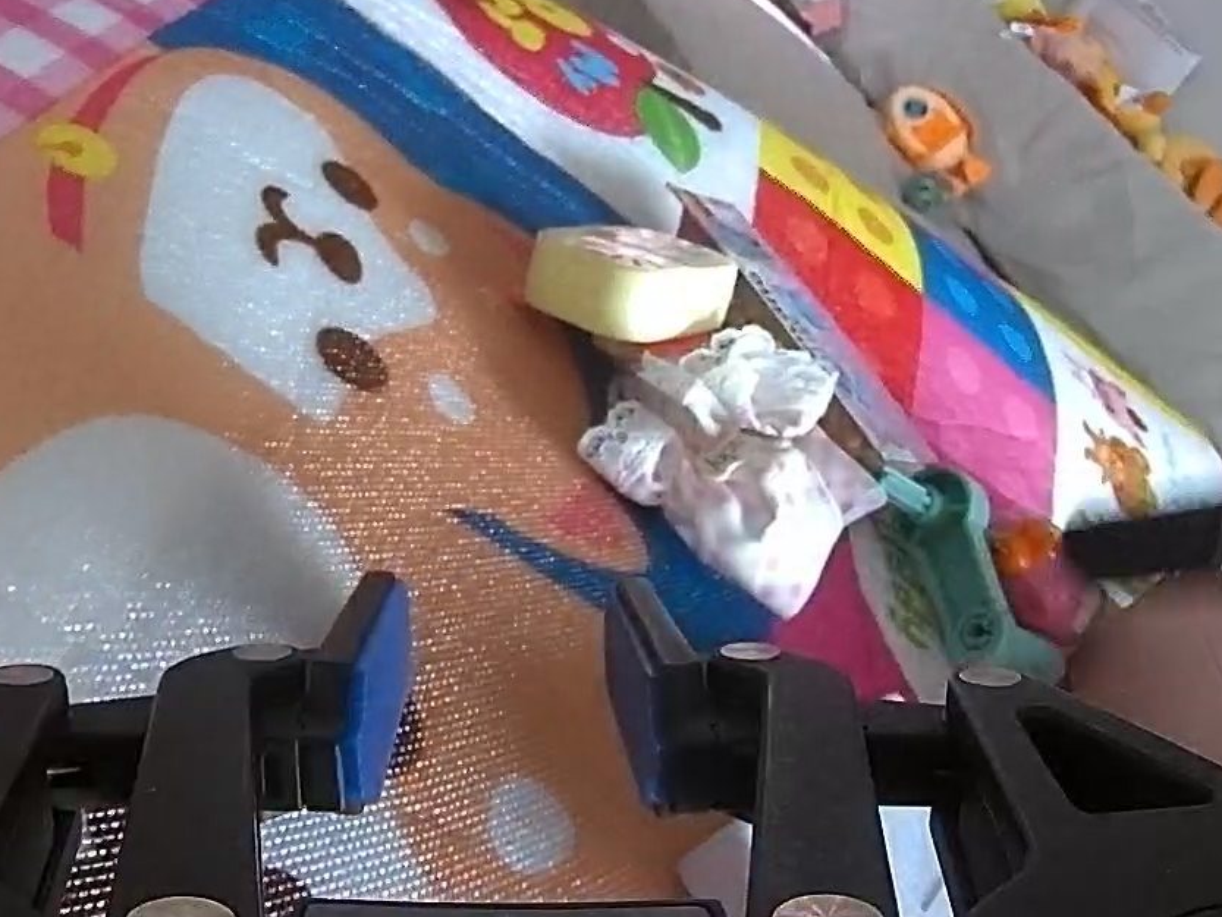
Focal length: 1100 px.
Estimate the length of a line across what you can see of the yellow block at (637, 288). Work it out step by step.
Real size ≈ 5.2 cm
Edges: (529, 266), (728, 308)
Apparent size = √((728 - 529)² + (308 - 266)²) = 203 px
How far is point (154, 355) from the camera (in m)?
0.178
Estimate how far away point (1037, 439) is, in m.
0.470
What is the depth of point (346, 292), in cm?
22.9
